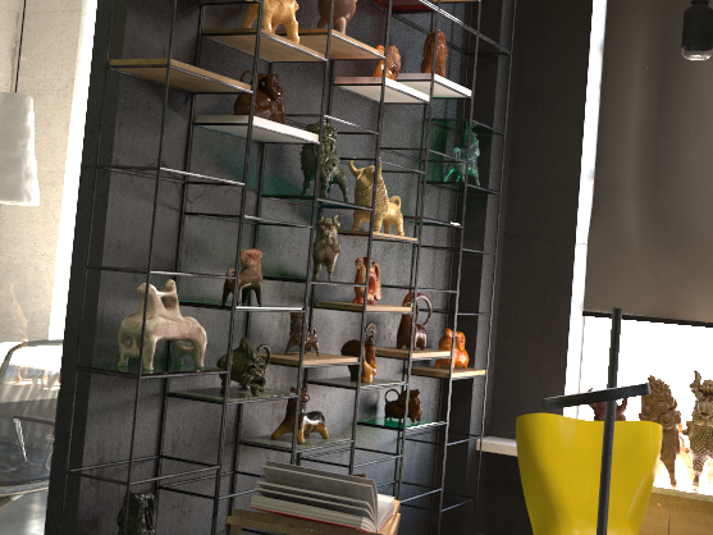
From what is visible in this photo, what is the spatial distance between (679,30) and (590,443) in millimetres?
2483

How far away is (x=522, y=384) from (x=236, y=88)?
315 centimetres

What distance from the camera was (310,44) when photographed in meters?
4.80

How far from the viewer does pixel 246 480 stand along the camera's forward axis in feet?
15.5

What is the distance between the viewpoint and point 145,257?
4.06 metres

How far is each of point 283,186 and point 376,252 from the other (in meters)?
0.94

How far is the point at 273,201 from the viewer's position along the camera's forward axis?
476 cm

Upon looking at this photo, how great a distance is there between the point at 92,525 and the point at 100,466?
200mm

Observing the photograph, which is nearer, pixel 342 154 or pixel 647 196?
pixel 342 154

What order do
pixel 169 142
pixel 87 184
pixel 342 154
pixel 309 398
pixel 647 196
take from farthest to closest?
pixel 647 196 > pixel 342 154 > pixel 309 398 > pixel 169 142 > pixel 87 184

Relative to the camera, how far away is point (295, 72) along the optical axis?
4831mm

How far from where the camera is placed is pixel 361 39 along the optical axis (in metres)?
5.32

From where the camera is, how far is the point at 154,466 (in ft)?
13.8

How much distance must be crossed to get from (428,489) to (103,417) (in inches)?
111

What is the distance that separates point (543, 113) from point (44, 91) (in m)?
3.57

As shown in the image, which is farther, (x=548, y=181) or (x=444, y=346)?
(x=548, y=181)

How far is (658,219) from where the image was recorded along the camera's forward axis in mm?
6173

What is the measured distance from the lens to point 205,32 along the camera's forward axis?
166 inches

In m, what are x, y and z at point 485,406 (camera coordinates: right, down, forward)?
(0.74, 0.79, 6.53)

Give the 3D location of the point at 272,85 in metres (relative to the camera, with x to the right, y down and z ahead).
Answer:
(-0.32, -0.70, 4.32)

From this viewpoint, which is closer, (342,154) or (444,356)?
(342,154)

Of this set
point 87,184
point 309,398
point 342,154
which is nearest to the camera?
point 87,184

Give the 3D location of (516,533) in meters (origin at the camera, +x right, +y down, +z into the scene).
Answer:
(0.91, 1.50, 6.50)
